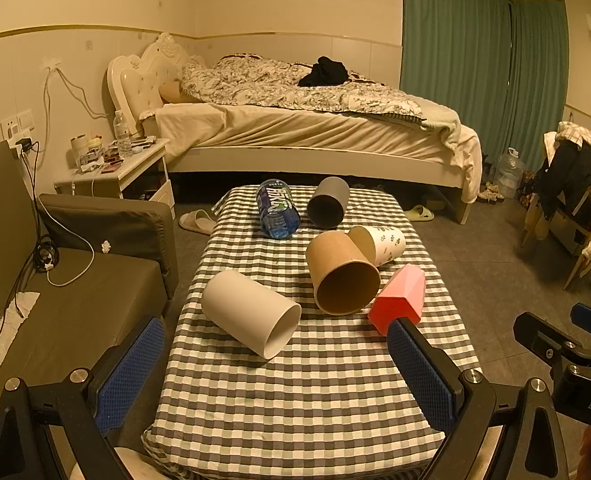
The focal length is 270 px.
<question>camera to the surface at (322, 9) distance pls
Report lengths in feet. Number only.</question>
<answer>6.5</answer>
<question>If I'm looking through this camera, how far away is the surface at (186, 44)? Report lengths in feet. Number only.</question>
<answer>6.4</answer>
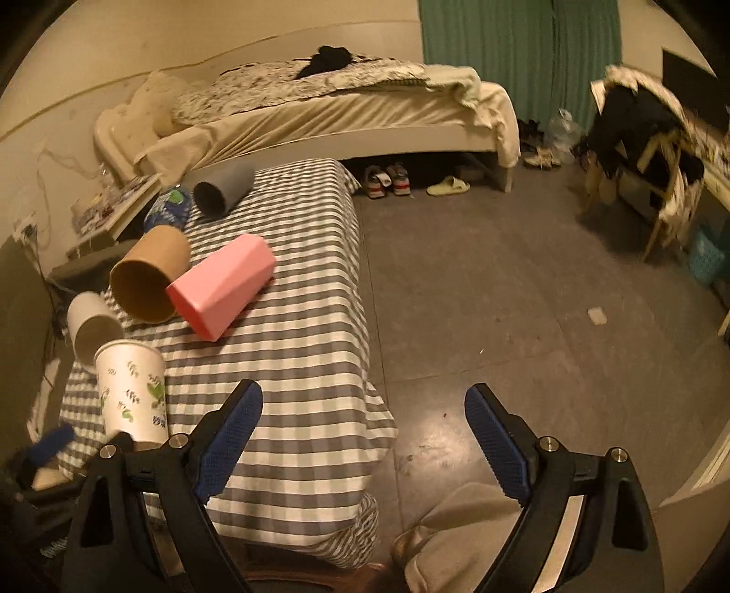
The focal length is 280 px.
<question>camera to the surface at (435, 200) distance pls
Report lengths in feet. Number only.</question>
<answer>4.3</answer>
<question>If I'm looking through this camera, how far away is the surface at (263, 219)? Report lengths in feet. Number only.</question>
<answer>1.2</answer>
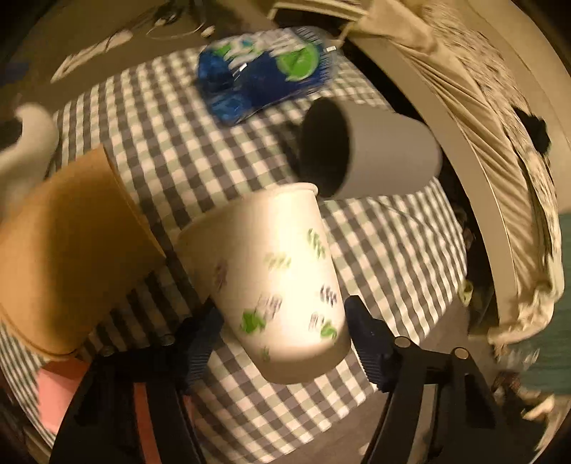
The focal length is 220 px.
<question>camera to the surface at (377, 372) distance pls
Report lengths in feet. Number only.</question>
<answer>0.2</answer>
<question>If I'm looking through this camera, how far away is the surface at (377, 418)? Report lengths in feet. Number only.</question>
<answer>2.2</answer>
